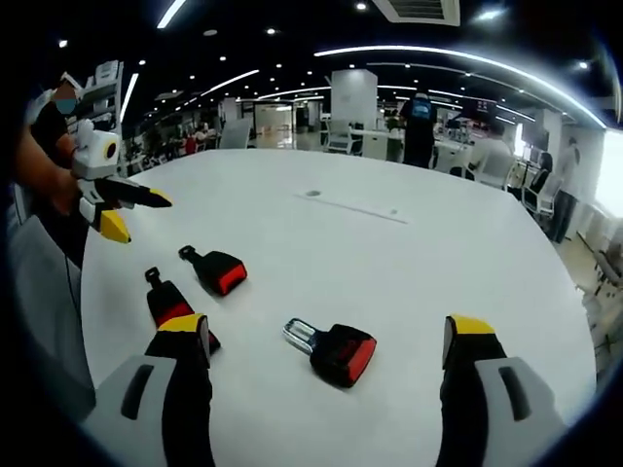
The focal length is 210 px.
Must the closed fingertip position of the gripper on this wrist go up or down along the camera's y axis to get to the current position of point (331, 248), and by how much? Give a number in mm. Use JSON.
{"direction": "up", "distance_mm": 30}

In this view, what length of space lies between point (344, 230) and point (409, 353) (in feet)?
0.824

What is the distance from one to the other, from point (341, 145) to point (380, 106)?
11.863ft

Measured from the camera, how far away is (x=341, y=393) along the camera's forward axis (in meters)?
0.137

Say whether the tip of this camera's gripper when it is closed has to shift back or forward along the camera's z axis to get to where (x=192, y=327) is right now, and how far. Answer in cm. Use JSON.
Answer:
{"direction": "back", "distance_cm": 4.3}

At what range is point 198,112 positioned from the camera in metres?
5.231

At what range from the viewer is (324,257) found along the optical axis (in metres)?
0.311

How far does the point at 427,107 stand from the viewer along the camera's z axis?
2030 mm

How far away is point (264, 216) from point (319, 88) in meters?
6.773

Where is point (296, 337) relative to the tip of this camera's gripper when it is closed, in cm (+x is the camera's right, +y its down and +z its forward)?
(-2.6, 5.0, 6.6)

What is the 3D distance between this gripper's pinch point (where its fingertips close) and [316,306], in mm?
108

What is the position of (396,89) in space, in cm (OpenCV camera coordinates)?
(249.6, -443.4, 508.4)

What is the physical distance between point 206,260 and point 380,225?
1.034 feet

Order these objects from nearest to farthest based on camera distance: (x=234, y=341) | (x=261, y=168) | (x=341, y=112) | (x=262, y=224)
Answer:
(x=234, y=341)
(x=262, y=224)
(x=261, y=168)
(x=341, y=112)

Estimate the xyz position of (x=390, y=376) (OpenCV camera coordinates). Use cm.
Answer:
(6.8, 13.8, 14.8)

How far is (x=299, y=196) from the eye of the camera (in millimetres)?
531

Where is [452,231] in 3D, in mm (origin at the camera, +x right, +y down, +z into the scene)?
(284, 5, 370)

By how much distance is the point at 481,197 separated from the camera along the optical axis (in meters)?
0.566

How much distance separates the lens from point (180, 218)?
438 mm

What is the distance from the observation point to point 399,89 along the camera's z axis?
5.057m

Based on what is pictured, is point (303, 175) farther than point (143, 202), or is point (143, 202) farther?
point (303, 175)

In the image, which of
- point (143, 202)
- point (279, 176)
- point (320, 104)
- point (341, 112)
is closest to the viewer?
point (143, 202)

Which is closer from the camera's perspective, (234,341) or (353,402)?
(353,402)

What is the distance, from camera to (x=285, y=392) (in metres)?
0.138

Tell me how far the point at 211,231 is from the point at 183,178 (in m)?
0.647

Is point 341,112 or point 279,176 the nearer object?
point 279,176

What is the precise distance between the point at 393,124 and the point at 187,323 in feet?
12.817
